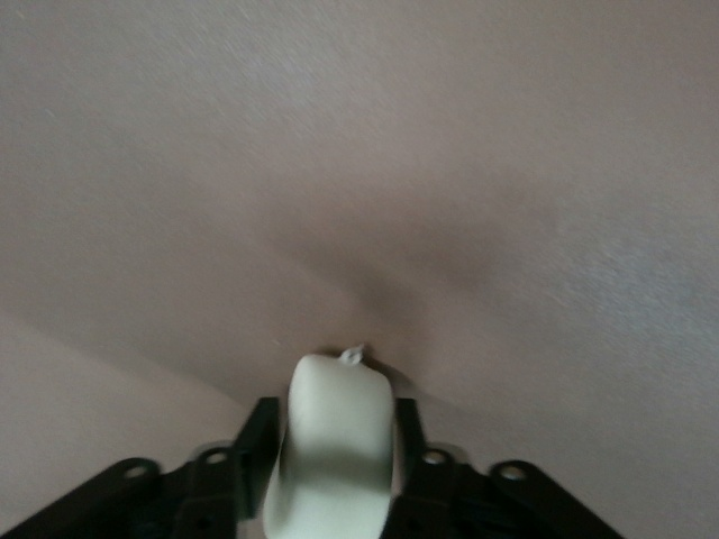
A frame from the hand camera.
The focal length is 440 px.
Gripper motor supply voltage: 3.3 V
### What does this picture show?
A smooth, pale white object with rounded edges is held between two black gripper fingers above a plain greyish surface.

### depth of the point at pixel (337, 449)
0.127 m.

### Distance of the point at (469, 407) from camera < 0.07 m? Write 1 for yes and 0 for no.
0

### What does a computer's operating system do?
It manages the computer's hardware and lets other programs run on it.

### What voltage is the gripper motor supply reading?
3.3 V

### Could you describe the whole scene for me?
Two black gripper fingers with visible screws reach in from the bottom of the view, with a smooth whitish object between them that has a small nub at its tip. Behind it is a plain, greyish-pink surface with soft shadows and a faint sheen. Nothing else stands out on the surface.

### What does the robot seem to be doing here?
It seems to be gripping a pale, rounded object, perhaps to pick it up or put it down.

